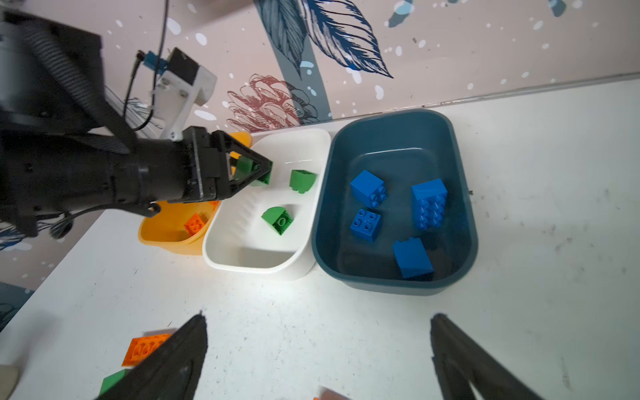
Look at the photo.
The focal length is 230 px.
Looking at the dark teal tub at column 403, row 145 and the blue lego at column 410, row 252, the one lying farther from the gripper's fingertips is the dark teal tub.
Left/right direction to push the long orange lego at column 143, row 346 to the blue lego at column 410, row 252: right.
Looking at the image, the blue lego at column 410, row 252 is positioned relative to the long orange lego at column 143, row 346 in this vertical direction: up.
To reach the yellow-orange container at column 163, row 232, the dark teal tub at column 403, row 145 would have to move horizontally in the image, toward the left.
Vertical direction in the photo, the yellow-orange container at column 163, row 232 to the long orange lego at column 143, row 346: down.
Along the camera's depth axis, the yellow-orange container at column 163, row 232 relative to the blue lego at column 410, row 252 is farther.
